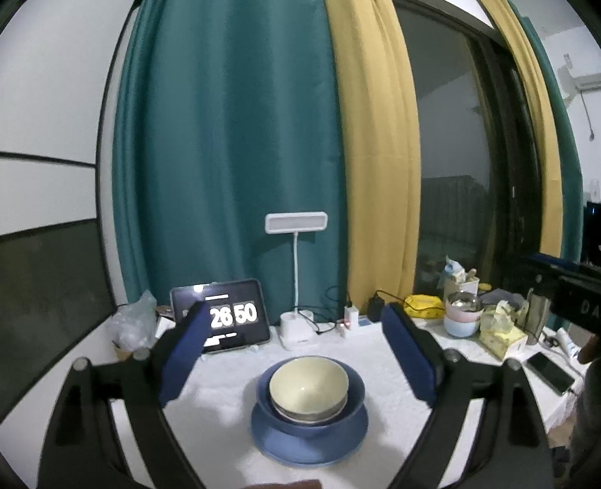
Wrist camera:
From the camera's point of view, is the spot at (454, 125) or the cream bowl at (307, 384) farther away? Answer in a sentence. The farther one is the spot at (454, 125).
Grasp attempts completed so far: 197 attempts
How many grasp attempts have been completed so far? So far, 197 grasp attempts have been completed.
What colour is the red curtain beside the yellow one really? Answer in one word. Teal
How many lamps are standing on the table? There is one lamp standing on the table.
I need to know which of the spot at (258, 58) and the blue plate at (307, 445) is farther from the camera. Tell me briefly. The spot at (258, 58).
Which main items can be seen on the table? Bowls, plate, lamp, tablet, phone, tissue box, plastic bag
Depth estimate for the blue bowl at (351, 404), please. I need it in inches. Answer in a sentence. That's 11.7 inches.
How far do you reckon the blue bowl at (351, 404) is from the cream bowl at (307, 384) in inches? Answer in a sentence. The distance is about 3.5 inches.
